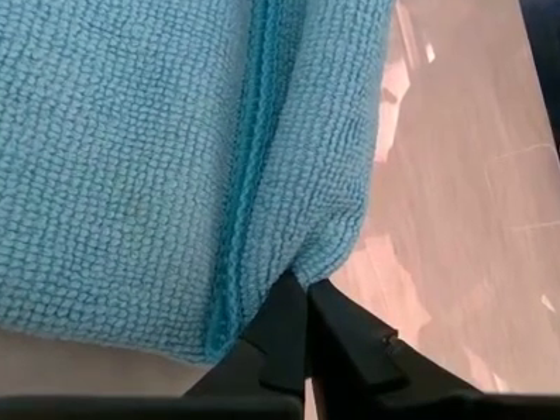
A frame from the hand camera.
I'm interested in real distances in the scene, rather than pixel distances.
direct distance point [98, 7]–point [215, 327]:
0.08 meters.
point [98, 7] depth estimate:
0.10 meters.
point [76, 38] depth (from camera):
0.10 meters.
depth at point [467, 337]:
0.16 meters.
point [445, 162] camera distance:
0.16 meters.
